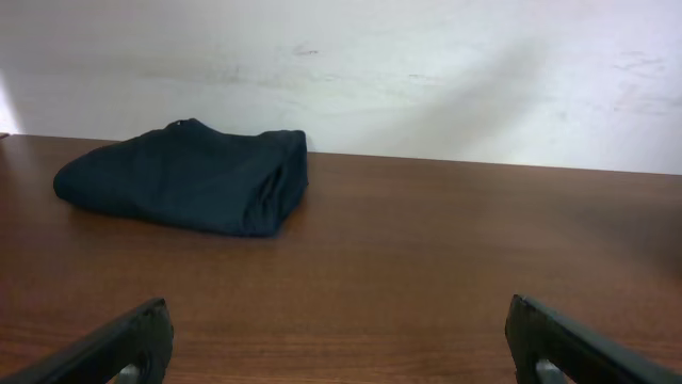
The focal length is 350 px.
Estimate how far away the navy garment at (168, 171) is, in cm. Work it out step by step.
True size ≈ 28.3 cm
Opposite edges: (73, 161), (305, 187)
Size in pixels = √((305 - 73)² + (187 - 161)²) = 233 px
Depth = focal length · true size / size in pixels = 350 · 28.3 / 233 = 42.5 cm
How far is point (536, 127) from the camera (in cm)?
61.0
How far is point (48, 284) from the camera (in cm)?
31.7
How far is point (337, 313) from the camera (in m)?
0.311
